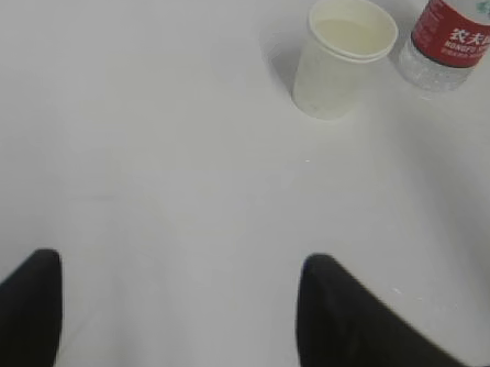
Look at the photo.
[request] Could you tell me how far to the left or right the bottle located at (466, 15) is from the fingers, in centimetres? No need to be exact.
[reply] 22 centimetres to the right
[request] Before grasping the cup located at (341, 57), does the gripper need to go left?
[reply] No
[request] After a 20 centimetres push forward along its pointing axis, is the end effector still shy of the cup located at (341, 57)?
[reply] Yes
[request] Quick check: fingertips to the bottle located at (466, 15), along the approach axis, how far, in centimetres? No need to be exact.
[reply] 34 centimetres
